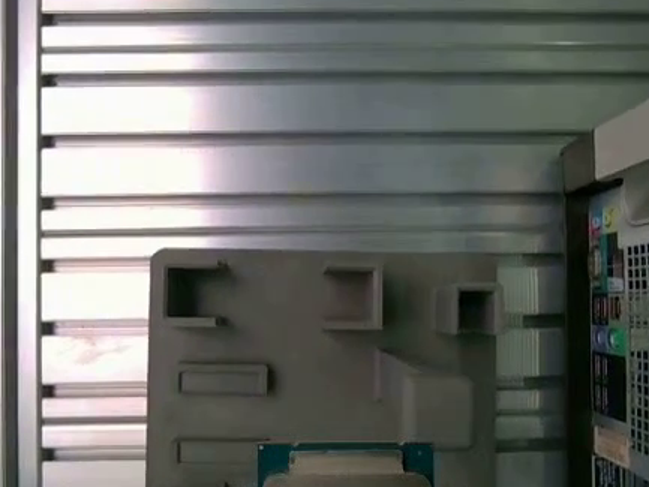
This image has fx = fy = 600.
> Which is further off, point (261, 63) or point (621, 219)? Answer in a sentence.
Of point (261, 63) and point (621, 219), the more remote from the camera is point (261, 63).
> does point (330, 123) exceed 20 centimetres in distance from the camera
Yep.
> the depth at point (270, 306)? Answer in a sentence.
The z-distance from the camera to point (270, 306) is 36.8 centimetres.
